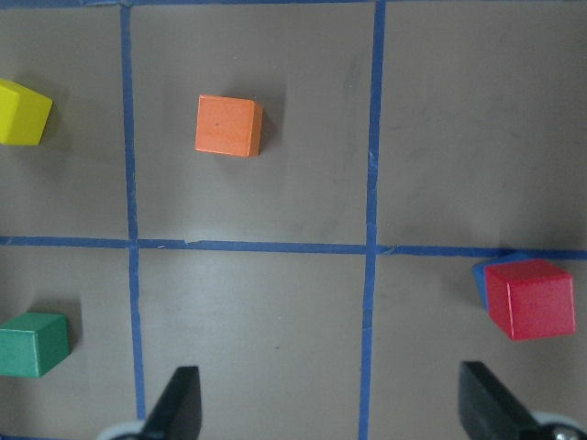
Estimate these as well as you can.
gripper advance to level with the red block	16.7 centimeters
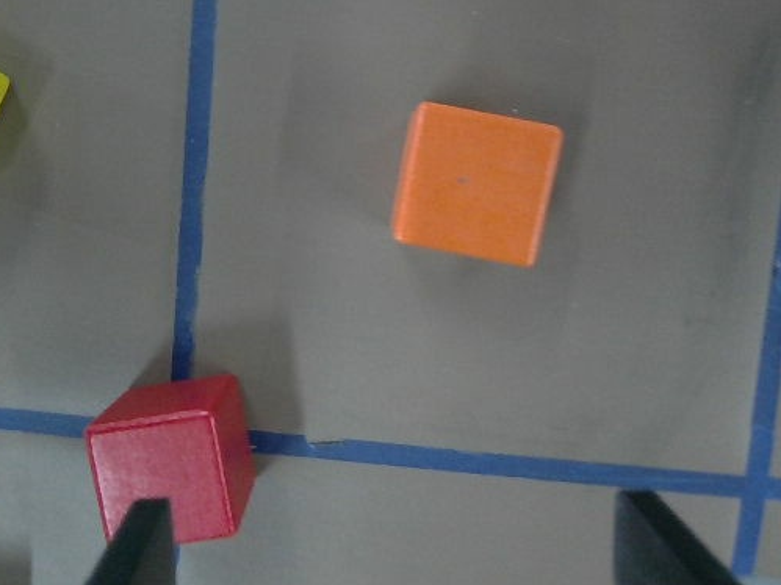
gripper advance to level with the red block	10.0 centimeters
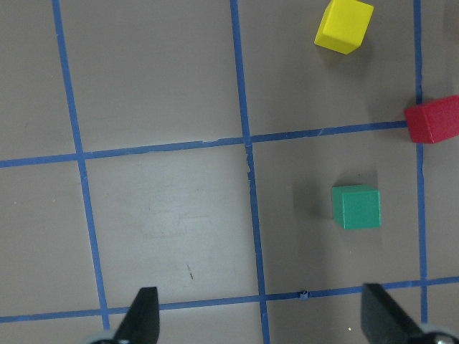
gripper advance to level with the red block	26.8 centimeters
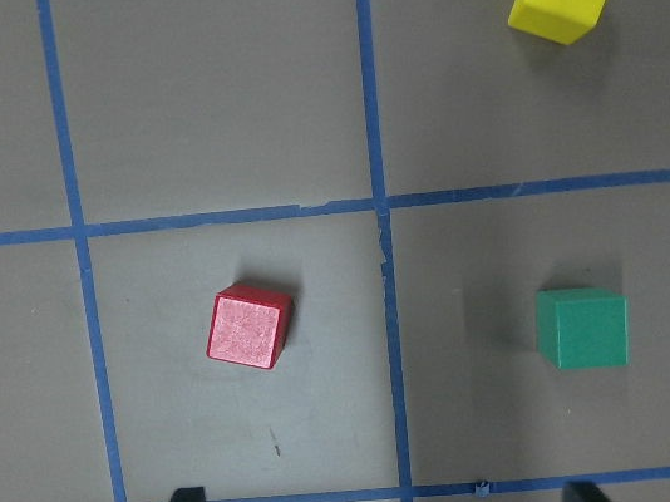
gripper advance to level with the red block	25.4 centimeters
